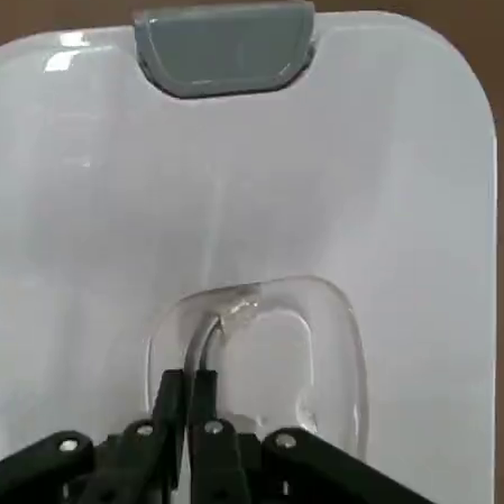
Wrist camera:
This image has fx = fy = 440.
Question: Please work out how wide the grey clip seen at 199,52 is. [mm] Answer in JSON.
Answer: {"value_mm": 30}

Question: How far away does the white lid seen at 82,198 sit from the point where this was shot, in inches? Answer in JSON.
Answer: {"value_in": 6.4}

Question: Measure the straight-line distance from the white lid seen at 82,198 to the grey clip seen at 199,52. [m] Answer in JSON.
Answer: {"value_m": 0.068}

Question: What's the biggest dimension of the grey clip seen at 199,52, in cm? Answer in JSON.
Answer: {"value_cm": 6.2}

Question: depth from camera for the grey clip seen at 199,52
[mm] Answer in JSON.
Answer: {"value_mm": 155}

